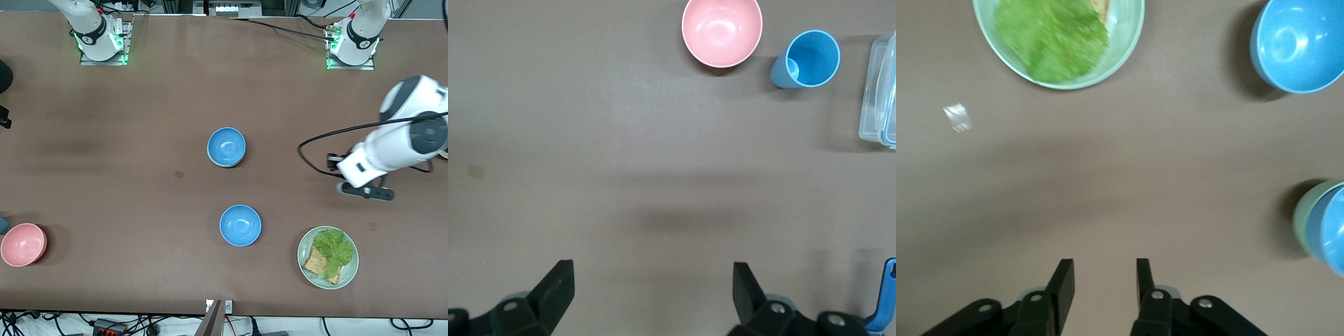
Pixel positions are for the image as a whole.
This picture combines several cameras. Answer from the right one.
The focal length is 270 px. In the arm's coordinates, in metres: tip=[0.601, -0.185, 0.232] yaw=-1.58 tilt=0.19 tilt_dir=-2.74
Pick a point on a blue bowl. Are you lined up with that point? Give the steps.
Blue bowl: pixel (1332, 230)
Spot straight below the gripper: (1102, 171)
Offset right in the image ≈ 0.368 m
Offset up in the image ≈ -0.112 m
Image right, in the arm's axes = (cos(yaw), sin(yaw)) = (cos(-1.58), sin(-1.58)) = (-0.009, -1.000)
Image up, in the arm's axes = (-sin(yaw), cos(yaw)) = (1.000, -0.009)
Move = offset right * image right + offset up * image up = 0.368 * (-0.009, -1.000) + (-0.112) * (1.000, -0.009) = (-0.115, -0.367) m
New position = tip + move = (0.601, -0.185) + (-0.115, -0.367) = (0.486, -0.552) m
Distance to move = sqrt((-0.115)^2 + (-0.367)^2) = 0.385 m
Lined up (within 0.02 m)? 0.385 >= 0.02, so no
